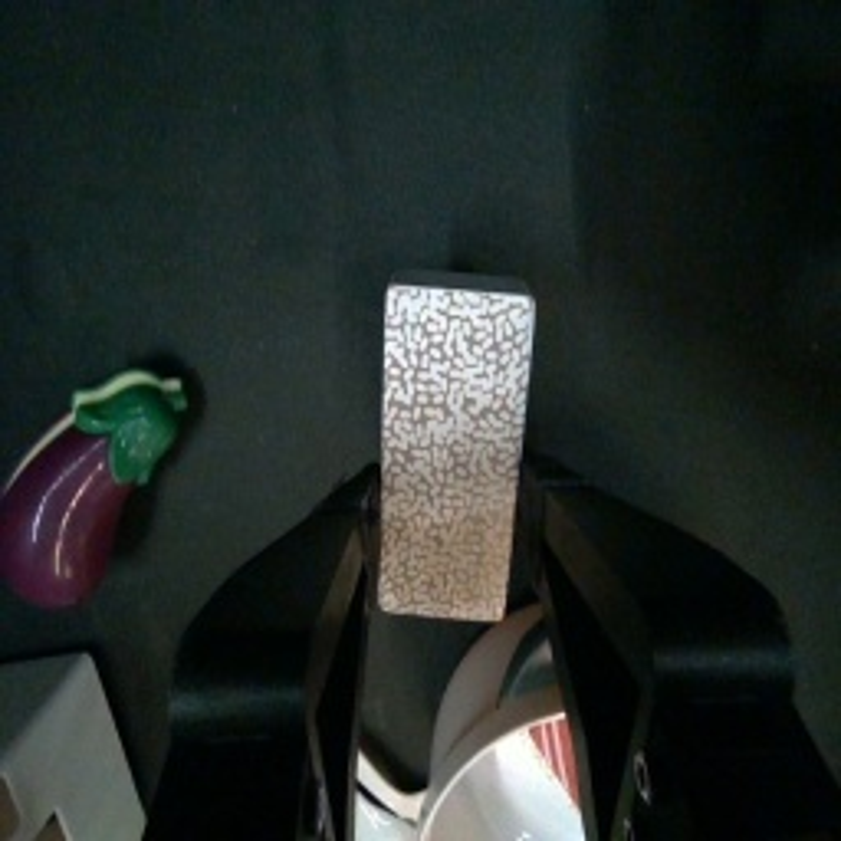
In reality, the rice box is 4 cm wide.
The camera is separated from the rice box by 13 cm.
